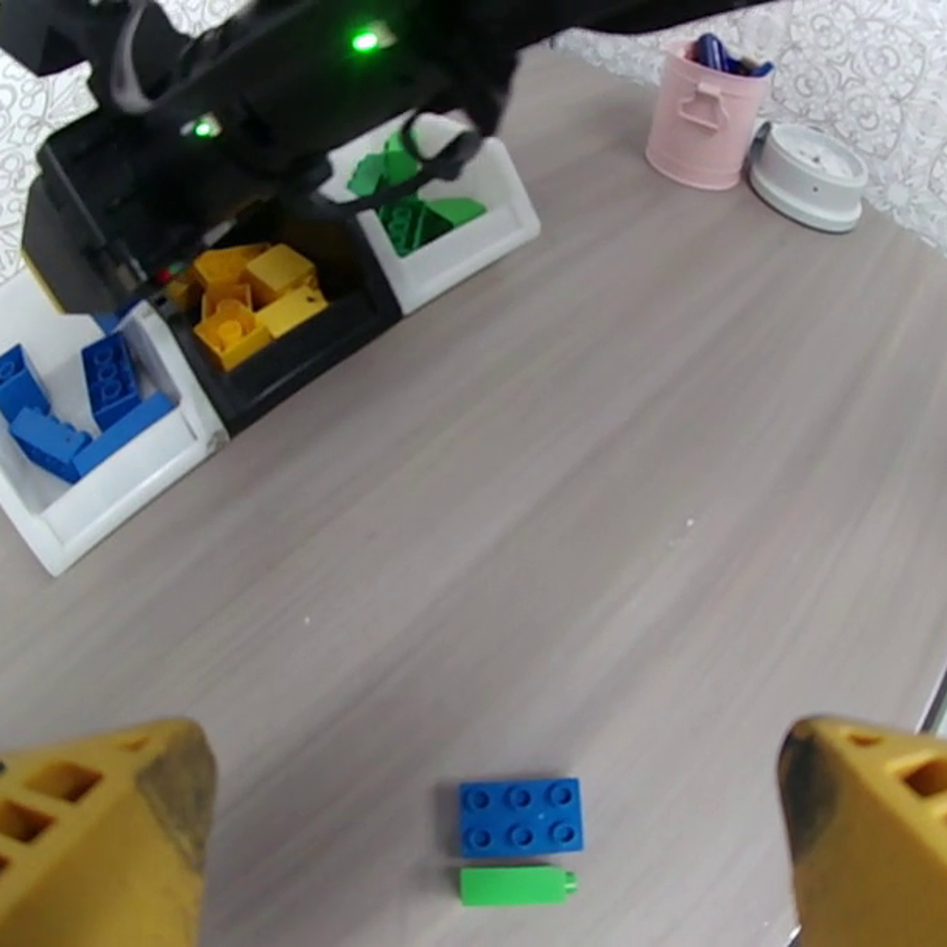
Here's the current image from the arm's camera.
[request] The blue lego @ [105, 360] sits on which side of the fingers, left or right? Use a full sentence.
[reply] To reach the blue lego @ [105, 360], the hand has to go left.
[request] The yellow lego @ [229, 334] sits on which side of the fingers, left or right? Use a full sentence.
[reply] To reach the yellow lego @ [229, 334], the hand has to go left.
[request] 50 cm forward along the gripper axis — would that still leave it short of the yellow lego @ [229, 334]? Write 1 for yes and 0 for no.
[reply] 0
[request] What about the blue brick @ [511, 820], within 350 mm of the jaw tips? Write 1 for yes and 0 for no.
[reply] 1
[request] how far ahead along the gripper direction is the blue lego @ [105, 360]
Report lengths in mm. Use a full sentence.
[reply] The gripper's remaining advance to be level with the blue lego @ [105, 360] is 275 mm.
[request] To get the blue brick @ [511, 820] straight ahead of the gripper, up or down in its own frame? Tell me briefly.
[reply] It's down.
